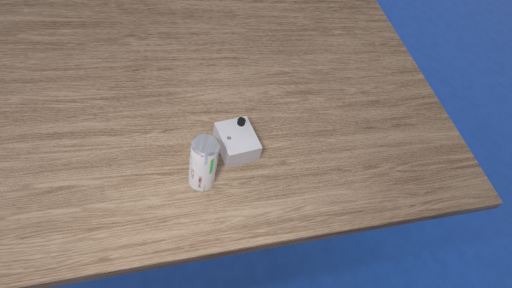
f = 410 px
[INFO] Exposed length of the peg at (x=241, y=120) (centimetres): 1.1
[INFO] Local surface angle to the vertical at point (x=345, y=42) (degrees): 90
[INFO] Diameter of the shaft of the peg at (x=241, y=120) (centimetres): 1.8
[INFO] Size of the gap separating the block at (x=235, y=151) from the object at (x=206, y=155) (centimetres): 3.9
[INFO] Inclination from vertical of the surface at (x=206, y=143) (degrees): 90
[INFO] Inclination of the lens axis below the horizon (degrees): 52
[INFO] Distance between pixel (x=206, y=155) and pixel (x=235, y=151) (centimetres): 12.8
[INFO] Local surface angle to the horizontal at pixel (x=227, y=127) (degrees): 0
